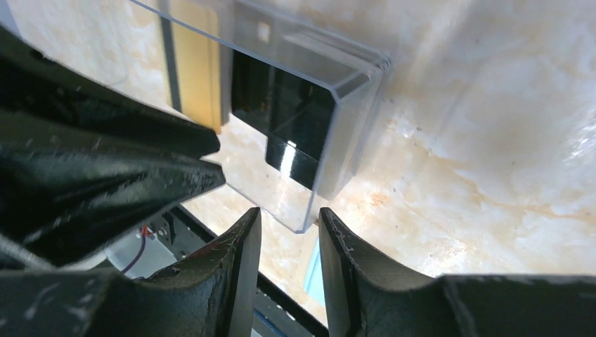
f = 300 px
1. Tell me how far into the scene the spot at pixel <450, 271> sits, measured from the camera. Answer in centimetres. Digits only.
20.5
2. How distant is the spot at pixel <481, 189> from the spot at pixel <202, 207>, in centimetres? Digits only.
31.2
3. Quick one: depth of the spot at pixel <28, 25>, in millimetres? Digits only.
431
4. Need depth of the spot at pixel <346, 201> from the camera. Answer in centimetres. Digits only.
23.1
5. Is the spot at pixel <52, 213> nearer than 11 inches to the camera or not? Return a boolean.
true
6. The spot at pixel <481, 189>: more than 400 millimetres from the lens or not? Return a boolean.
false
